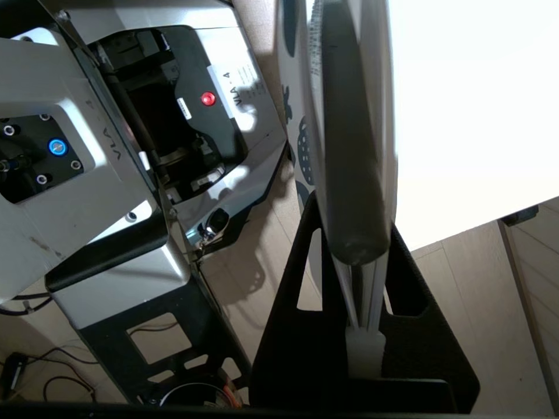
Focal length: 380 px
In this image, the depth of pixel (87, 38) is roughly 690 mm.
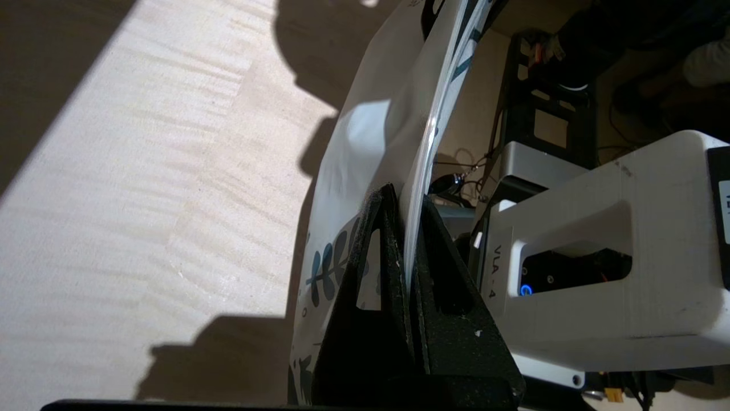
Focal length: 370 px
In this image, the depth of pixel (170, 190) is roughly 205 mm.
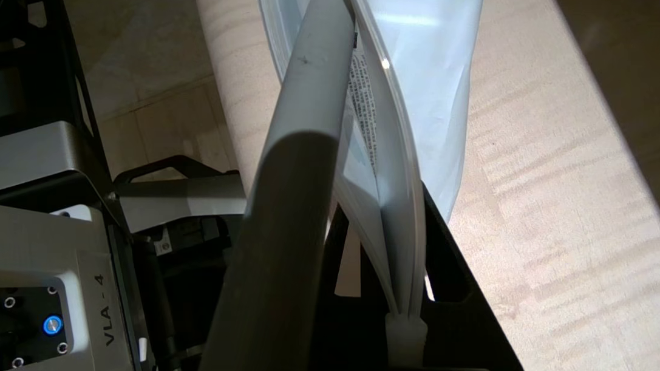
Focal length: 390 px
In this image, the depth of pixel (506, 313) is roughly 187 mm.
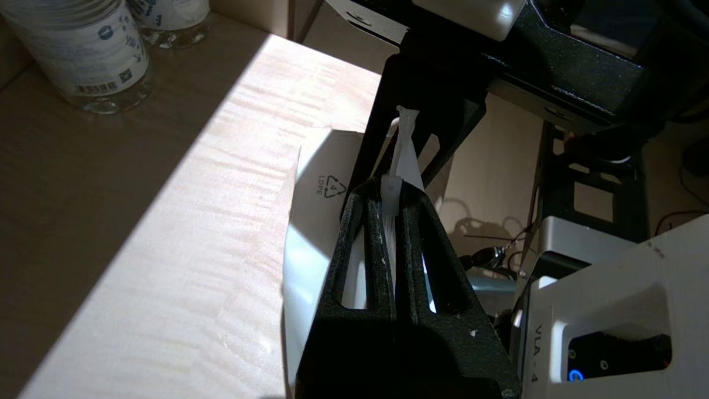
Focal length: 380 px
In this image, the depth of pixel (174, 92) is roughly 315 mm.
